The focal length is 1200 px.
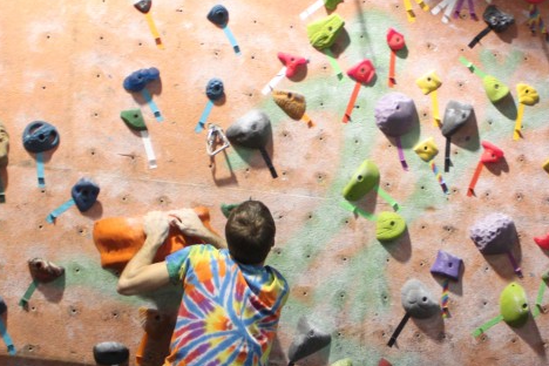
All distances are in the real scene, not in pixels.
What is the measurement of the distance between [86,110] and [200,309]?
2.92 feet

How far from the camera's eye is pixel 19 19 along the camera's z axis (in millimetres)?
4281

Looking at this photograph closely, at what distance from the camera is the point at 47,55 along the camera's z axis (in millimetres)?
4261

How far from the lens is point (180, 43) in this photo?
14.4 feet

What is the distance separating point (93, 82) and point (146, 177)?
0.39 meters

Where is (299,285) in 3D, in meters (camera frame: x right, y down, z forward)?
(0.09, 0.36, 4.26)

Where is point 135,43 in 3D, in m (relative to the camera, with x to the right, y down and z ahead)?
(-0.49, -0.49, 4.36)

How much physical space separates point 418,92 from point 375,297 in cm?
83

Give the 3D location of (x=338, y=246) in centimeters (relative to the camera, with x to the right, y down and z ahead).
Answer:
(23, 23, 432)

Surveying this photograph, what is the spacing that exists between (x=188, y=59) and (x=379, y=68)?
73 cm

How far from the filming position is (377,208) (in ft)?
14.4

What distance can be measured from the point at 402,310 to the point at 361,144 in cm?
63

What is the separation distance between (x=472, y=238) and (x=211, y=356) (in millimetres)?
1219

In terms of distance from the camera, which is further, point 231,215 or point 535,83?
point 535,83

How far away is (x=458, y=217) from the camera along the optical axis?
14.6ft

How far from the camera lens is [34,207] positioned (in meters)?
4.07

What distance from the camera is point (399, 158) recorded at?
4482 mm

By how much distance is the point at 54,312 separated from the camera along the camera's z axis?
158 inches

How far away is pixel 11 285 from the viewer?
3.98 metres
